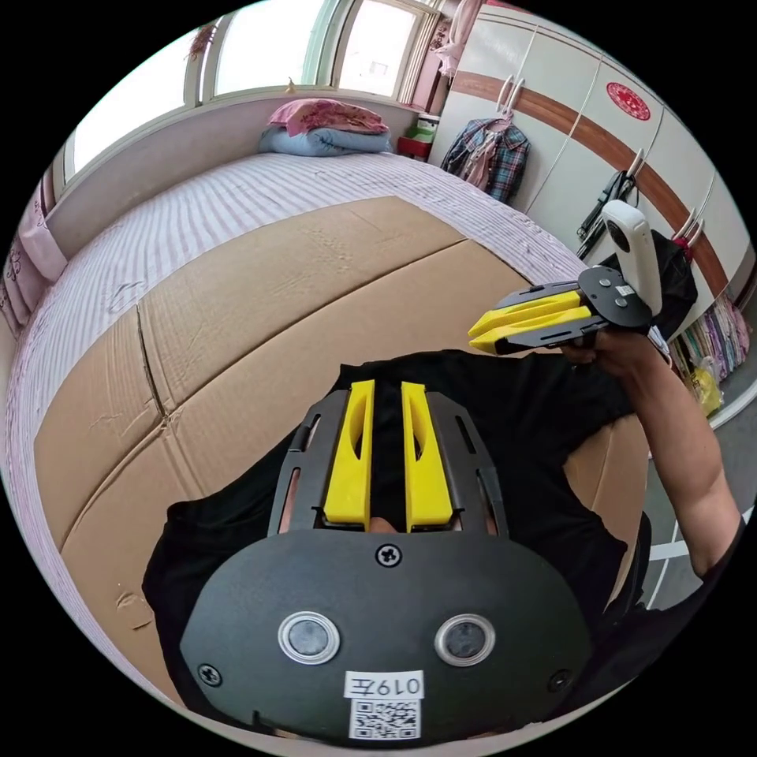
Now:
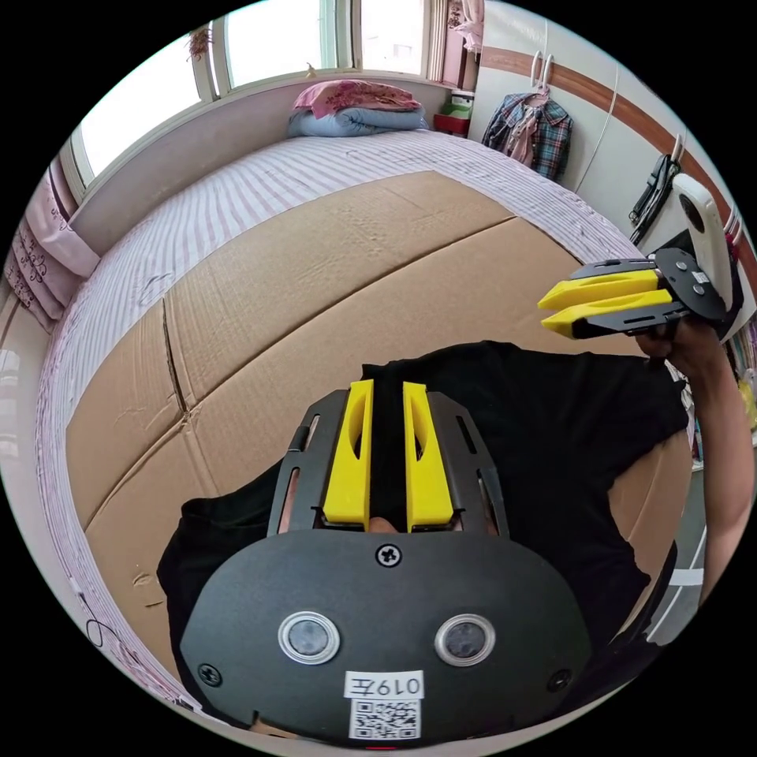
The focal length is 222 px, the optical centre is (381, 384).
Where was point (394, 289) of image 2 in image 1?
[361, 303]
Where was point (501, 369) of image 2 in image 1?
[456, 367]
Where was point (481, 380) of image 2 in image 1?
[439, 377]
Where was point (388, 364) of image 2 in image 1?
[363, 365]
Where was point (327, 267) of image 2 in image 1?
[301, 282]
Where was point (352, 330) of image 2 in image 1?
[326, 338]
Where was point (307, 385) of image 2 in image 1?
[287, 386]
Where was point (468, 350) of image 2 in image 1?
[427, 353]
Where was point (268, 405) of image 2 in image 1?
[251, 406]
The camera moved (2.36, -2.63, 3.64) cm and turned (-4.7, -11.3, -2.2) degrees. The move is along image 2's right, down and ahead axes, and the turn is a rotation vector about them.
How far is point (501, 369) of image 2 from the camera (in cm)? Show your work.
In image 1: (456, 367)
Lens distortion: too large to triangulate
Depth ~ 25.0 cm
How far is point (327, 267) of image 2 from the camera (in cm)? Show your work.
In image 1: (301, 282)
Lens distortion: too large to triangulate
Depth ~ 32.7 cm
